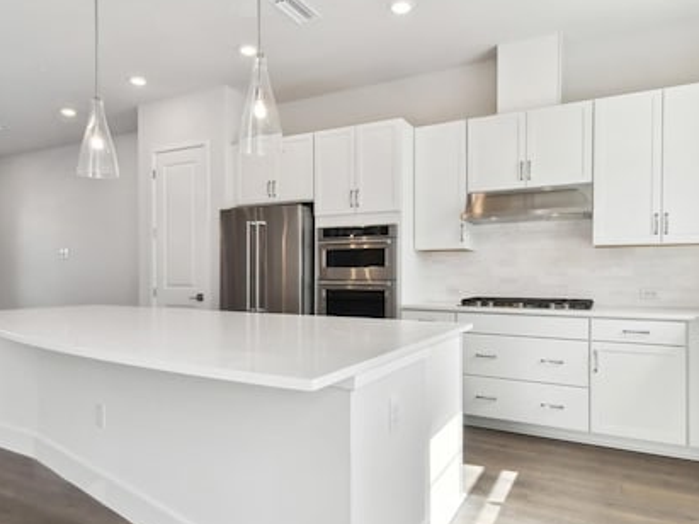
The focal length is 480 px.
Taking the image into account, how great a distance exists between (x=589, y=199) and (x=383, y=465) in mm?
2584

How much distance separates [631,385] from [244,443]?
2.48 metres

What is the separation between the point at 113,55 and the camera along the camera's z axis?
3.86 m

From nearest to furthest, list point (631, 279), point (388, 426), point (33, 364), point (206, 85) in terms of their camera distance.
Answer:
1. point (388, 426)
2. point (33, 364)
3. point (631, 279)
4. point (206, 85)

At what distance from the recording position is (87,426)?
255cm

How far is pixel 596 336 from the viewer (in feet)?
10.1

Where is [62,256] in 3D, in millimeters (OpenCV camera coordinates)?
(-4075, -89, 6852)

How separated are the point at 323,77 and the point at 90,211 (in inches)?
163

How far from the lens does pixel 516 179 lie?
3.54 m

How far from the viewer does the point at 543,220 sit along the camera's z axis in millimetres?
3636

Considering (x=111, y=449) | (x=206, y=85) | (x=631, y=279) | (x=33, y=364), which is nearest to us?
(x=111, y=449)

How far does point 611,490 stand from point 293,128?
4030 mm

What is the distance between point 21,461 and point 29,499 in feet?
1.91

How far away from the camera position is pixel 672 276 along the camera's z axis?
3.39 m

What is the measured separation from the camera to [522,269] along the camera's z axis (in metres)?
3.85

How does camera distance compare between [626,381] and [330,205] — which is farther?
[330,205]

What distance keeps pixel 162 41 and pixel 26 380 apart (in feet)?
8.38

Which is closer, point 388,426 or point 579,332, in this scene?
point 388,426

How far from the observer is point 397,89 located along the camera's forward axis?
14.5 feet

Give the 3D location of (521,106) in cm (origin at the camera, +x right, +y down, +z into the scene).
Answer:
(129, -117, 360)

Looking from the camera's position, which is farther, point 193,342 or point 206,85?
point 206,85

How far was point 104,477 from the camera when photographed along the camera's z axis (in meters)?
2.41

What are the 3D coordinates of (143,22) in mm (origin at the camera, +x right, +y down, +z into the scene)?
(-1436, -1671, 3354)
